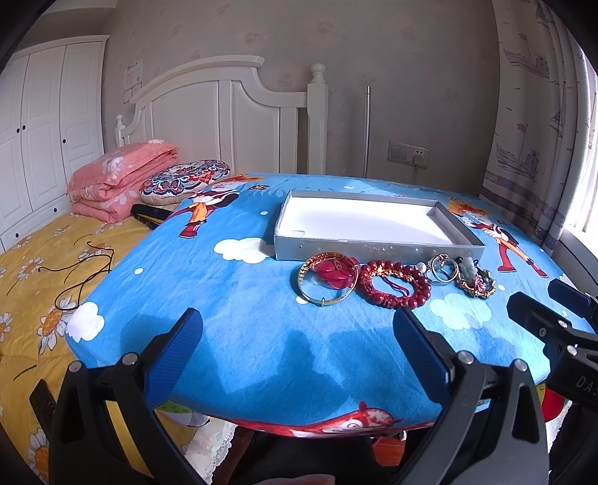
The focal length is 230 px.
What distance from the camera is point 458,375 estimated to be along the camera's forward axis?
0.06 m

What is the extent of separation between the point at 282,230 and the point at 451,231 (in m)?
0.29

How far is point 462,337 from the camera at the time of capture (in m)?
0.17

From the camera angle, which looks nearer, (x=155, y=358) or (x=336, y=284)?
(x=155, y=358)

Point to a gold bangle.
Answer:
[329,280]

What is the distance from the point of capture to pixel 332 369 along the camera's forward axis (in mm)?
158

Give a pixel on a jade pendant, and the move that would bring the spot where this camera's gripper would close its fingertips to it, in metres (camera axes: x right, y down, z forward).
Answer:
[468,268], offset (0.217, -0.006, 0.104)

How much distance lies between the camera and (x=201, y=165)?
2.727ft

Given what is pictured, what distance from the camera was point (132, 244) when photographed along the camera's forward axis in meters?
0.64

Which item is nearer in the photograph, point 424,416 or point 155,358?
point 155,358

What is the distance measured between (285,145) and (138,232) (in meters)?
0.71

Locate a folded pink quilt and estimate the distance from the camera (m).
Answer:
(120,179), 0.767 m

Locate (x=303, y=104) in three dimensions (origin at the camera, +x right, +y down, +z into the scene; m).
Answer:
(0.022, -0.583, 0.823)

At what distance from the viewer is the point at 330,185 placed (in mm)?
554

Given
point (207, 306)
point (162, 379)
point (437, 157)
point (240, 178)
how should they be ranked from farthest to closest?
point (437, 157)
point (240, 178)
point (207, 306)
point (162, 379)

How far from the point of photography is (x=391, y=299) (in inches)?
8.38

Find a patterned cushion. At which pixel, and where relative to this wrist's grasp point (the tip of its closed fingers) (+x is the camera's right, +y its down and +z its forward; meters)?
[187, 181], offset (-0.377, -0.253, 0.569)

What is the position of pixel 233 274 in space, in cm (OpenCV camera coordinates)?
(-7.4, 3.3, 25.7)

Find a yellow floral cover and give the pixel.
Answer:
[37, 269]

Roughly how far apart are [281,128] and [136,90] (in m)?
1.26

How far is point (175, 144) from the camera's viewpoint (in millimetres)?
1110

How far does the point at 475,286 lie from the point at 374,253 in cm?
13.8

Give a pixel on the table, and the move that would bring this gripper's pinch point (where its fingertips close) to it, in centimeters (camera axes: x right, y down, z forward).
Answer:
(224, 299), offset (-7.5, 2.0, 9.2)
